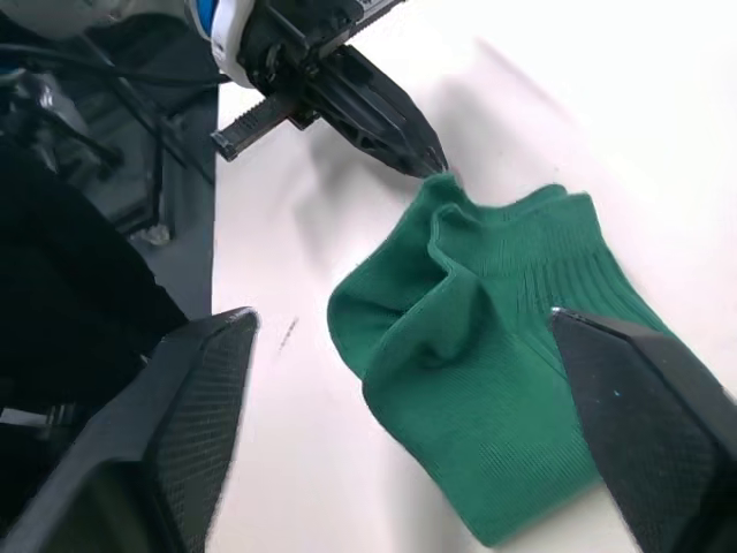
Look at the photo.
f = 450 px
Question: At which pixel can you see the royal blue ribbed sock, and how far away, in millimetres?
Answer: This image doesn't seem to have a royal blue ribbed sock in it.

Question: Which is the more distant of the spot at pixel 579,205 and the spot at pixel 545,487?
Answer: The spot at pixel 579,205 is more distant.

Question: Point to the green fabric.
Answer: 495,379

